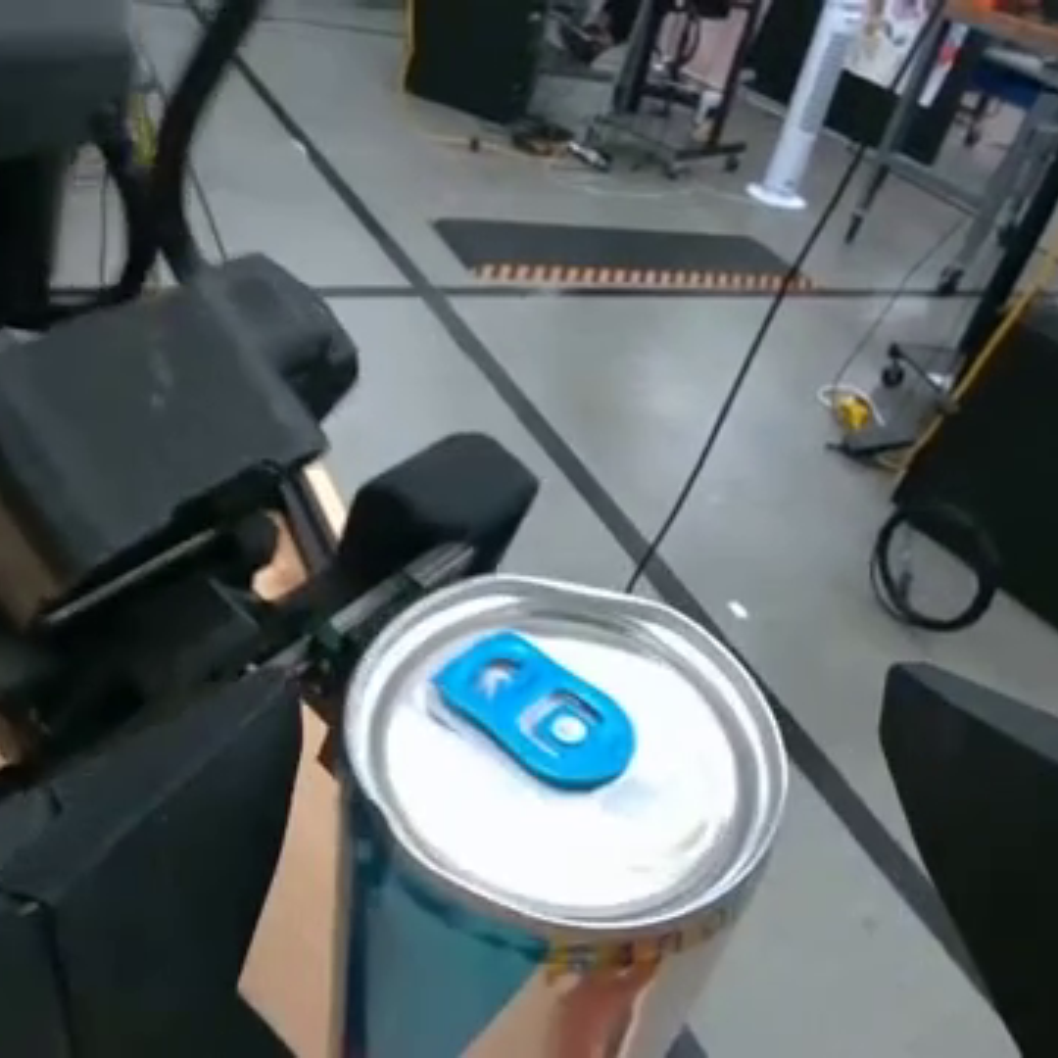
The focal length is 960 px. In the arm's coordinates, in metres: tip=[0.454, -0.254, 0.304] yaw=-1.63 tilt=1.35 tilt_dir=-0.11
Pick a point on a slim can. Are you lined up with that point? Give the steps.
Slim can: at (562, 739)
Where the gripper would land if lowered vertically: (596, 718)
Offset right in the picture ≈ -0.004 m
Offset up in the picture ≈ -0.003 m
Picture right, in the arm's axes = (cos(yaw), sin(yaw)) = (cos(-1.63), sin(-1.63)) = (-0.059, -0.998)
Picture up, in the arm's axes = (-sin(yaw), cos(yaw)) = (0.998, -0.059)
Move = offset right × picture right + offset up × picture up = -0.004 × (-0.059, -0.998) + (-0.003) × (0.998, -0.059) = (-0.003, 0.004) m
Goal = tip + move = (0.454, -0.254) + (-0.003, 0.004) = (0.451, -0.250) m
Distance to move = √((-0.003)² + 0.004²) = 0.005 m
Lined up (within 0.02 m)? 0.005 < 0.02, so yes
